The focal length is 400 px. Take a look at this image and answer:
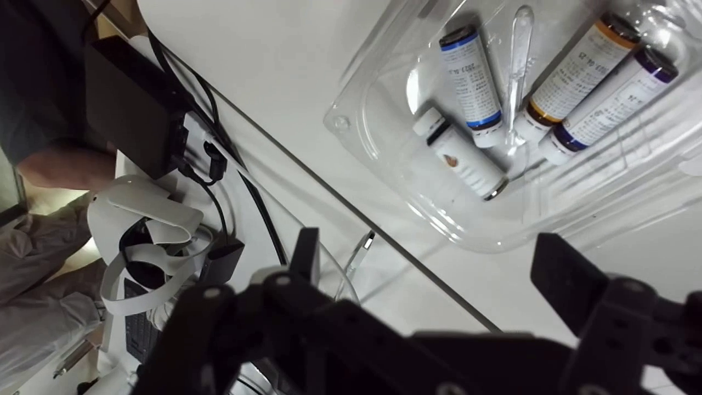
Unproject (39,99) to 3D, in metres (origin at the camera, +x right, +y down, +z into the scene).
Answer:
(-0.699, -0.223, 0.898)

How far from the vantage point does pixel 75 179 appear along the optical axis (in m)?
0.91

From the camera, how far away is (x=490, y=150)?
12.29 inches

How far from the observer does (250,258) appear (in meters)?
0.55

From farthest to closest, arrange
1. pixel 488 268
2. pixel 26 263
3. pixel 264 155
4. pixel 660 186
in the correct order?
pixel 26 263 → pixel 264 155 → pixel 488 268 → pixel 660 186

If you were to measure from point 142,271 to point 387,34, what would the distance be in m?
0.47

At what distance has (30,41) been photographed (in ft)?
2.97

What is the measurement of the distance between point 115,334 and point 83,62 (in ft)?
2.37

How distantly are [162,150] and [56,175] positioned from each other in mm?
636

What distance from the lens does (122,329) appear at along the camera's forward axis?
106.0 centimetres

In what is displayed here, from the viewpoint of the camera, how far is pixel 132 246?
0.53 metres

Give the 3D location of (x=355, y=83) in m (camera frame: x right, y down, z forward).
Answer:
(0.002, -0.095, 0.329)

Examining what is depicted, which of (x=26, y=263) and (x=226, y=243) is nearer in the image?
(x=226, y=243)

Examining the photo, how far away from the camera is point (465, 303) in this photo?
0.41 meters

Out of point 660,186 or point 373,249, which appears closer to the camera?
point 660,186

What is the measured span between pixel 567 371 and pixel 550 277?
7.8 cm

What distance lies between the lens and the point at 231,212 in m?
0.51

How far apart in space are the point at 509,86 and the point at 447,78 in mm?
43

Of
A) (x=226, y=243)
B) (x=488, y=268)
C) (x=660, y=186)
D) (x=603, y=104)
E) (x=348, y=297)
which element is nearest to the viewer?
(x=603, y=104)

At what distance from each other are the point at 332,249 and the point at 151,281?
28.5 centimetres

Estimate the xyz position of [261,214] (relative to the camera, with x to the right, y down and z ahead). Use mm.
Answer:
(-106, 18, 469)

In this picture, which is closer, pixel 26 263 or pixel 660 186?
pixel 660 186

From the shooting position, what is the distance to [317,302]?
0.10 m
